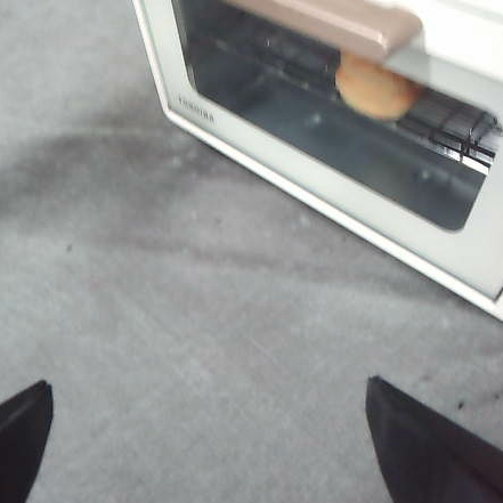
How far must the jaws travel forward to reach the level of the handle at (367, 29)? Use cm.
13 cm

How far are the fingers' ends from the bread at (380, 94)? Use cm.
23 cm

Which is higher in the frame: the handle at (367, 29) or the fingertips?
the handle at (367, 29)

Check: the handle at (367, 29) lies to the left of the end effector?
no

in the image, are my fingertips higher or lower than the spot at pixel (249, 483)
higher

